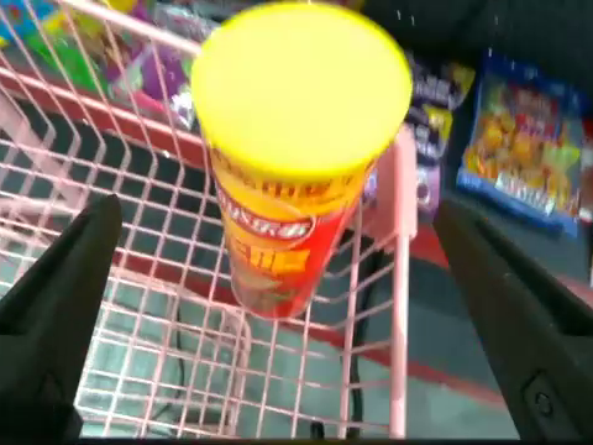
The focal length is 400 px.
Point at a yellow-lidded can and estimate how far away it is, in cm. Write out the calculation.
Position in the image: (302, 84)
Edge pixels: (195, 106), (360, 191)
Apparent span = √((360 - 195)² + (191 - 106)²) = 186 px
True span ≈ 6.4 cm
Depth = focal length × true span / apparent span = 400 × 6.4 / 186 = 13.8 cm
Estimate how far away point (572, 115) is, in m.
0.539
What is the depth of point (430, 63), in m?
0.546
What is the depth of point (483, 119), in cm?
50.6
